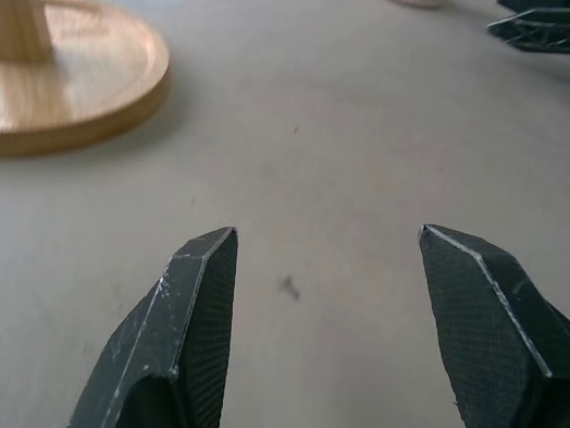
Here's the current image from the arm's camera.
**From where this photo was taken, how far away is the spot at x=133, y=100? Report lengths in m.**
0.193 m

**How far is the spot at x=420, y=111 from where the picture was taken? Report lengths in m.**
0.254 m

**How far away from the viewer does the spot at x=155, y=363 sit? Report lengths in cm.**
6.0 cm

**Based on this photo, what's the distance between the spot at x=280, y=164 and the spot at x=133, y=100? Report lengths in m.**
0.072 m

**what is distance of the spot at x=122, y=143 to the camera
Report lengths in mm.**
187 mm

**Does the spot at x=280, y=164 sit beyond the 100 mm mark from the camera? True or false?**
true

